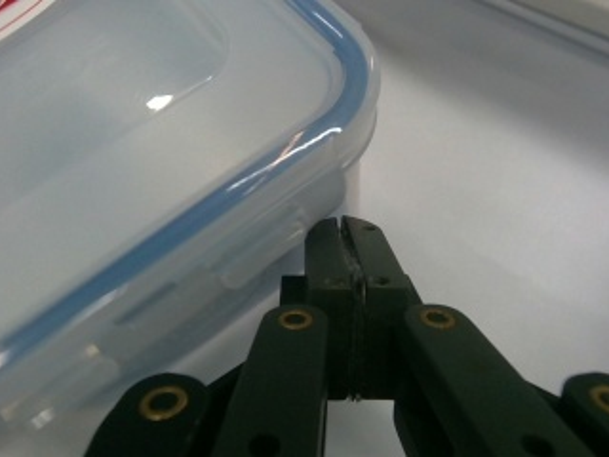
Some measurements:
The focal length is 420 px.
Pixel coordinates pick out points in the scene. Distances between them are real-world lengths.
I'd like to know the distance between the spot at pixel (461, 360) and the spot at pixel (457, 149).
Answer:
103 millimetres
I'd like to know the distance between the spot at pixel (554, 200) and the spot at pixel (394, 136).
Answer:
57 millimetres
I'd like to know the distance between the spot at pixel (425, 273) and the spot at pixel (476, 313).
Answer:
19 millimetres
Could you figure out which of the spot at pixel (476, 313) and the spot at pixel (457, 149) is farther away?
Answer:
the spot at pixel (457, 149)
Between the spot at pixel (394, 136) and the spot at pixel (461, 360), what's closest to the camera?
Answer:
the spot at pixel (461, 360)
Give the depth of the spot at pixel (425, 273) relative to the camera.
Answer:
132 millimetres
From the camera, how far is the spot at pixel (554, 200)?
Answer:
134 millimetres
